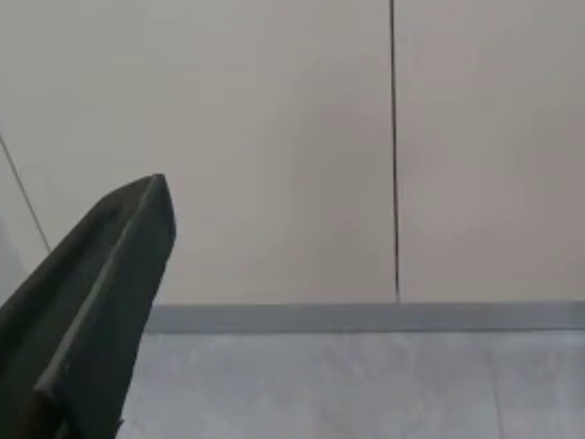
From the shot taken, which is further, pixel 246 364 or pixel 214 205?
pixel 246 364

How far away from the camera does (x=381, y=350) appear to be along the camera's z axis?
0.986 m

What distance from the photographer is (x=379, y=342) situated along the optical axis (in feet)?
3.273

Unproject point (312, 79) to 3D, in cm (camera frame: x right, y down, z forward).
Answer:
(2.0, -13.8, 70.4)

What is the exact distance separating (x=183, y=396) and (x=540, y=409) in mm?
466

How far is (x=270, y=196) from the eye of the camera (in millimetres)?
803

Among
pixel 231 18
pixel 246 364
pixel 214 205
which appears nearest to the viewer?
pixel 231 18

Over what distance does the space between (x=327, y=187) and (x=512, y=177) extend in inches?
8.01

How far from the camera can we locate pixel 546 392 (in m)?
0.893

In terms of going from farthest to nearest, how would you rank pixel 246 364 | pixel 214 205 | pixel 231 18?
pixel 246 364 → pixel 214 205 → pixel 231 18

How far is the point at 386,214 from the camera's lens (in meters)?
0.806

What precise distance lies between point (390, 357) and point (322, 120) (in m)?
0.393

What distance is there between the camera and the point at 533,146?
72.5 centimetres

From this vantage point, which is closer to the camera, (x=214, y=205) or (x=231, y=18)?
(x=231, y=18)

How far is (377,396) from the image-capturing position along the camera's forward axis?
0.924 m

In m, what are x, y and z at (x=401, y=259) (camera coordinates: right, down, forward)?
(0.132, 0.049, 0.851)

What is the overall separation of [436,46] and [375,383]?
475mm

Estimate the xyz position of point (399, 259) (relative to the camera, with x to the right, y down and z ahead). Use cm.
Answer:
(13.0, 4.9, 85.1)

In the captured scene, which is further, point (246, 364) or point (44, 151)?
point (246, 364)

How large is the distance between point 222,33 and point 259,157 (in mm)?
142

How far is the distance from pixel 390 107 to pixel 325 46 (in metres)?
0.092

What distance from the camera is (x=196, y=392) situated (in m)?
0.962

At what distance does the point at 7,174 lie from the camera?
2.661 feet
